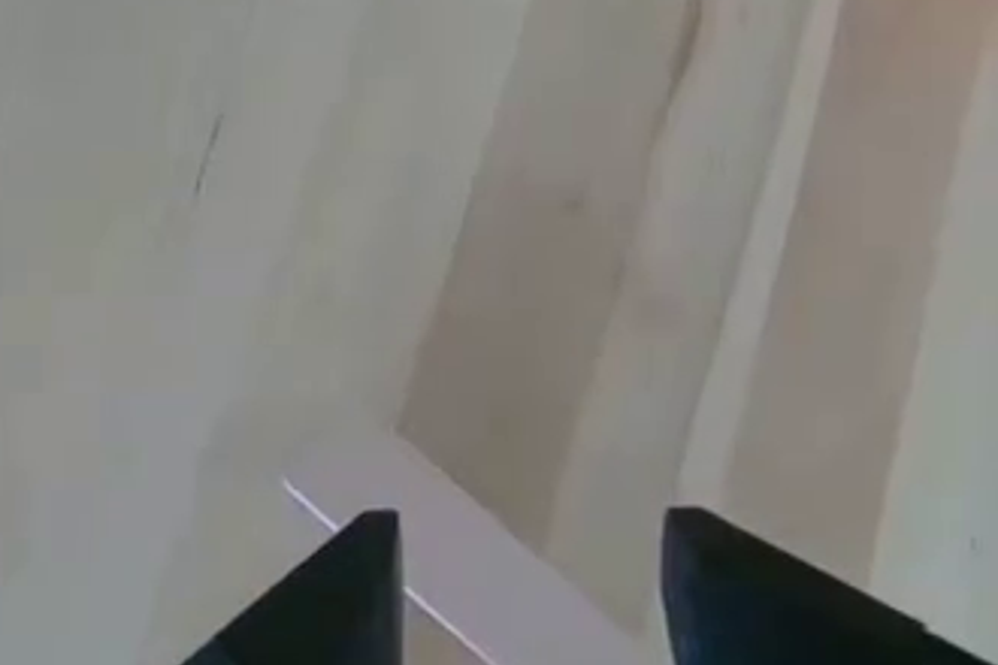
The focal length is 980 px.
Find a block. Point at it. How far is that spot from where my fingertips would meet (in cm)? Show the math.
Where the fingertips would meet: at (534, 569), depth ≈ 10.9 cm
Block: at (470, 615), depth ≈ 26.8 cm
Ahead = object depth − fingertip depth = 26.8 − 10.9 = 15.9 cm
Right of the fingertips ≈ -0.2 cm
Down from the fingertips ≈ 4.0 cm
Total distance = √(ahead² + right² + down²) = √(15.9² + (-0.2)² + 4.0²) = 16.4 cm
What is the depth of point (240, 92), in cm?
28.1
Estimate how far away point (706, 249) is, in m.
0.295
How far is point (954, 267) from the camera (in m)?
0.305
